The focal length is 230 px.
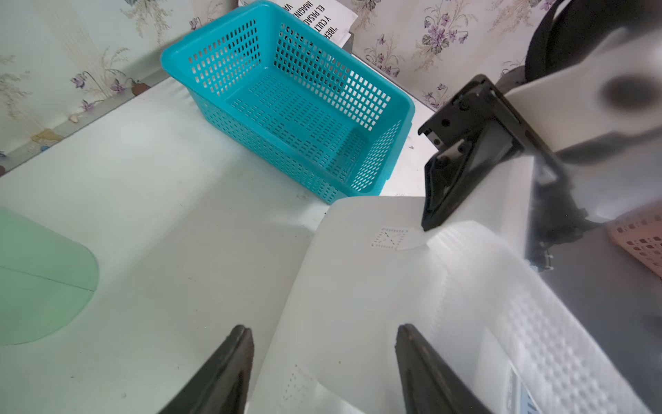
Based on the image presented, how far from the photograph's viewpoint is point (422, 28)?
2.018 ft

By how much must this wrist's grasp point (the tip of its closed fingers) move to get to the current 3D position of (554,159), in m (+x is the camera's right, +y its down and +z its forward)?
(0.162, -0.080, 0.070)

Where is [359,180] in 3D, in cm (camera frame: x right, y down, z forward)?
(5.7, -4.0, 41.3)

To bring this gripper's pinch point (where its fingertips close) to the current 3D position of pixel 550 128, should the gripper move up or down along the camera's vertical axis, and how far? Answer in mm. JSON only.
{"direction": "up", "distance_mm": 97}

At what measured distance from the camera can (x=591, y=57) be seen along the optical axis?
0.119 metres

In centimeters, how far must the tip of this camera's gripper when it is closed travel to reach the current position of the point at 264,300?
25.8

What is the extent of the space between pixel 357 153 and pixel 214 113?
0.274m

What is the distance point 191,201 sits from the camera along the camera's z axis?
13.79 inches

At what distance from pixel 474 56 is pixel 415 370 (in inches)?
29.91

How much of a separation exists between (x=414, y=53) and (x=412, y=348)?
0.770 meters

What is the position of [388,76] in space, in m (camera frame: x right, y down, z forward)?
(0.183, -0.355, 0.689)

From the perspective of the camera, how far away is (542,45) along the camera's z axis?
0.188 metres

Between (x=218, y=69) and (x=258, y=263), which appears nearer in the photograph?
(x=258, y=263)

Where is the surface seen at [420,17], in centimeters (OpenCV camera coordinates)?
(24.3, -45.4, 60.1)

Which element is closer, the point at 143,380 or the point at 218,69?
the point at 143,380

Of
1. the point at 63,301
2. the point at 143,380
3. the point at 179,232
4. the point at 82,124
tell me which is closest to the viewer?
the point at 63,301

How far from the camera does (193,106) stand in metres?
0.417

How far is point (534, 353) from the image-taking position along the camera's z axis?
0.266ft

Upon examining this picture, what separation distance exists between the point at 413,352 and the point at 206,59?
1.503 ft

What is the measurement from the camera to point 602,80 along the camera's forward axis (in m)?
0.115

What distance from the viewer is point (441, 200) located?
16.2 centimetres

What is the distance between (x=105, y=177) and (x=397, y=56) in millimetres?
737

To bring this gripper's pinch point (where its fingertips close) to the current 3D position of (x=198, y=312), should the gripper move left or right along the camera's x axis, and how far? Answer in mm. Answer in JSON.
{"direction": "left", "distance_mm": 165}

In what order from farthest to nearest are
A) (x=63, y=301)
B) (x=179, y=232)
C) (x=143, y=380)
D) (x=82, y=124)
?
(x=82, y=124), (x=179, y=232), (x=143, y=380), (x=63, y=301)

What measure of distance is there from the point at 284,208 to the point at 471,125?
0.946 feet

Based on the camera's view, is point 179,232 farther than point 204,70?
No

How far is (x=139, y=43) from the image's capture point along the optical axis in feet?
1.321
